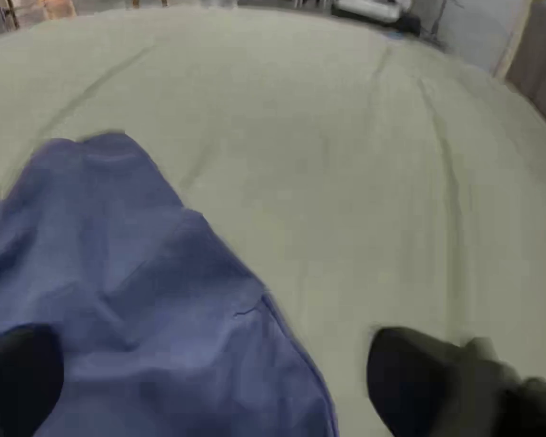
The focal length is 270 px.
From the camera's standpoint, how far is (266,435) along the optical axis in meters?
0.107

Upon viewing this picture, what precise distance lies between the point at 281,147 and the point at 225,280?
0.125 meters

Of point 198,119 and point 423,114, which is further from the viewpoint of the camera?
point 423,114

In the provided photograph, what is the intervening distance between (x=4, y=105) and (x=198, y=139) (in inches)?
12.50

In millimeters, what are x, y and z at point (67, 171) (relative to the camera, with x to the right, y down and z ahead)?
(-160, -36, 168)

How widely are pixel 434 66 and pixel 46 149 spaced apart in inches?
26.48

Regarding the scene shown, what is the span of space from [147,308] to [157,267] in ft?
0.082

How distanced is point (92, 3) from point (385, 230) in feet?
15.430

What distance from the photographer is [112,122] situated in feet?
0.714

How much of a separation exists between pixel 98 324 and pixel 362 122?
287 millimetres

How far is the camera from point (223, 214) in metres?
0.178

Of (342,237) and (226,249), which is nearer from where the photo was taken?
(226,249)

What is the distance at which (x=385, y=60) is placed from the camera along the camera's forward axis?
408mm

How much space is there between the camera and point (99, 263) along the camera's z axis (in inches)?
5.46

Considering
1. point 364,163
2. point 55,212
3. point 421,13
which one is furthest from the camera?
point 421,13

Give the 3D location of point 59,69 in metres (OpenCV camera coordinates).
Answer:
(-0.321, -0.233, 0.282)

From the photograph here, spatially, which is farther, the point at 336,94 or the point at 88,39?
the point at 88,39

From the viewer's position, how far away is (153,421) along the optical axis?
99mm

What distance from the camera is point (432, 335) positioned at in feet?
0.491

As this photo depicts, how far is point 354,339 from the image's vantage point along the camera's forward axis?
0.144 m

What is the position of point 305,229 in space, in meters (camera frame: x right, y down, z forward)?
(0.022, 0.007, 0.181)

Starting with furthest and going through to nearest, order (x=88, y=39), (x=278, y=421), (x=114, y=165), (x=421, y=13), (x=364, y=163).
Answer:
(x=421, y=13) → (x=88, y=39) → (x=364, y=163) → (x=114, y=165) → (x=278, y=421)

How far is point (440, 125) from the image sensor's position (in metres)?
0.299
